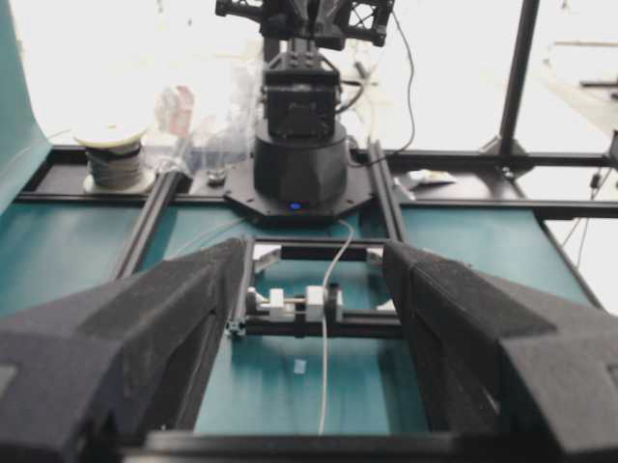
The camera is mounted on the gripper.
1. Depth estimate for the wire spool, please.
approximately 32.0 in
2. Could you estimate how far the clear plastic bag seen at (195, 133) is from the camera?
approximately 35.1 in
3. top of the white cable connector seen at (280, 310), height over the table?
approximately 2.0 in
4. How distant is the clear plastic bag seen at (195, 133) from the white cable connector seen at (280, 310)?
approximately 16.9 in
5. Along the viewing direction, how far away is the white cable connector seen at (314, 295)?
approximately 21.6 in
